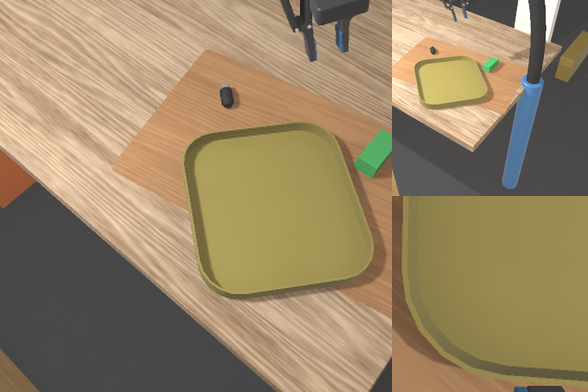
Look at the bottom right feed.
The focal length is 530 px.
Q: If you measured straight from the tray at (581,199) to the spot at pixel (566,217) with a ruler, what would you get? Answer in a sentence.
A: Going straight from the tray at (581,199) to the spot at pixel (566,217) covers 1.3 centimeters.
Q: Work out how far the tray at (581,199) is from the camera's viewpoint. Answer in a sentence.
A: The tray at (581,199) sits 30.3 centimeters from the camera.
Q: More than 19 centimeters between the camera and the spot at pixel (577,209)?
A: Yep.
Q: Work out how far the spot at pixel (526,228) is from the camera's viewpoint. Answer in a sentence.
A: The spot at pixel (526,228) is at a depth of 30.9 centimeters.
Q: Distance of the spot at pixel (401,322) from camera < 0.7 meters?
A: Yep.
